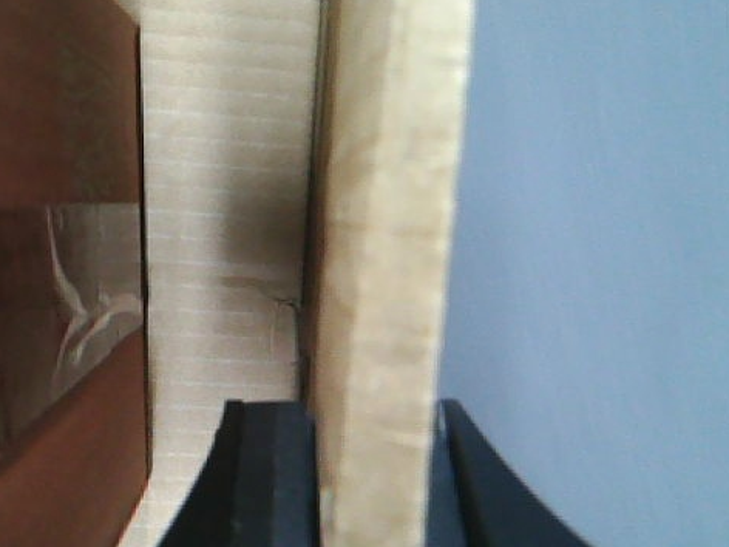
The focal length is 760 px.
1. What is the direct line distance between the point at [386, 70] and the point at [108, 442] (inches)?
5.4 in.
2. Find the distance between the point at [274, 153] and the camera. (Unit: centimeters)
23.9 cm.
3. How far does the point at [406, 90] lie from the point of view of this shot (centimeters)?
6.7 cm.
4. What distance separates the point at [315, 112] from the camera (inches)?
9.1 in.
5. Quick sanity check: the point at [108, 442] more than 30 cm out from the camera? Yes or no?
No.
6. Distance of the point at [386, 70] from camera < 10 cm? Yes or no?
Yes.
